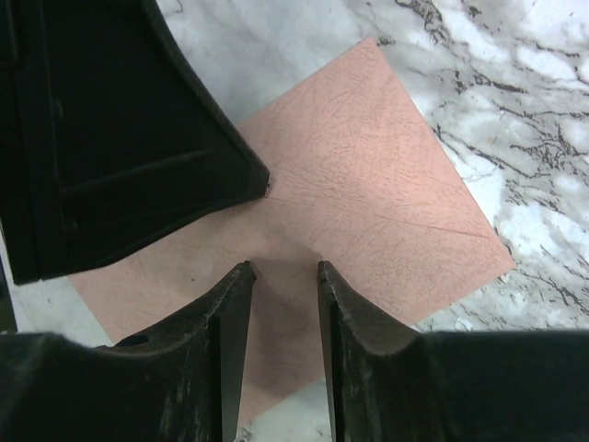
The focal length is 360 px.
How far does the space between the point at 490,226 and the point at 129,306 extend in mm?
159

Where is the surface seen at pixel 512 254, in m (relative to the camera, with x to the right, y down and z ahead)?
(0.089, 0.013, 0.148)

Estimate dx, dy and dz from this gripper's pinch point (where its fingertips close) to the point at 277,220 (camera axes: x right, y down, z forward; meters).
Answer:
(-0.002, -0.021, 0.002)

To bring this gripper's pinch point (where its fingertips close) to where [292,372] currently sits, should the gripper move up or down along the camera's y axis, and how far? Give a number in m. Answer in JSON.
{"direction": "down", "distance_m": 0.046}

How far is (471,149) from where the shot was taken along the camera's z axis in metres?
0.145

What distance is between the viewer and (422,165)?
0.146 meters

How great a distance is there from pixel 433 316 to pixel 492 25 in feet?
0.391

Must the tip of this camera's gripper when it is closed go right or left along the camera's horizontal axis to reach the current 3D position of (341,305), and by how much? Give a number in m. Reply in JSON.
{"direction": "right", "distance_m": 0.018}

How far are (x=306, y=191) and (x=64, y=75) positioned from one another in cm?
9.4

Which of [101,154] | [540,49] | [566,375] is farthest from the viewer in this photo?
[540,49]

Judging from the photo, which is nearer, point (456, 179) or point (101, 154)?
point (101, 154)

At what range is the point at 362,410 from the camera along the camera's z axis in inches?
2.38

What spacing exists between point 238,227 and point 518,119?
0.121 m

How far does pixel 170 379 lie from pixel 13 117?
0.177ft

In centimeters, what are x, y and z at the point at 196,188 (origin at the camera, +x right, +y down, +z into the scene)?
(-3.2, -1.1, 11.6)

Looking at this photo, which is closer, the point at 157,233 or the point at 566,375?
the point at 566,375

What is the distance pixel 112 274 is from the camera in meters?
0.160

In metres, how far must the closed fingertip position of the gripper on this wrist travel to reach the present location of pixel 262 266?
0.010

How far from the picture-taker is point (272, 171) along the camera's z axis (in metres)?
0.149

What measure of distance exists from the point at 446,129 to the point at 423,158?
0.58 inches

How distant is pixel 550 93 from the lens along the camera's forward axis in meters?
0.141

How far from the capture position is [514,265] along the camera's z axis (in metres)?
0.148

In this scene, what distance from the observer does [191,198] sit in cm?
11.6

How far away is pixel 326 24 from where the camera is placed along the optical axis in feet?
0.472

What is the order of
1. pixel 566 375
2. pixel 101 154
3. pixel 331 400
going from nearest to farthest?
1. pixel 566 375
2. pixel 101 154
3. pixel 331 400

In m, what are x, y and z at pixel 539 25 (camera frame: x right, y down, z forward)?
(0.094, -0.077, 0.139)

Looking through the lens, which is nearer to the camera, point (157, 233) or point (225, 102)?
point (157, 233)
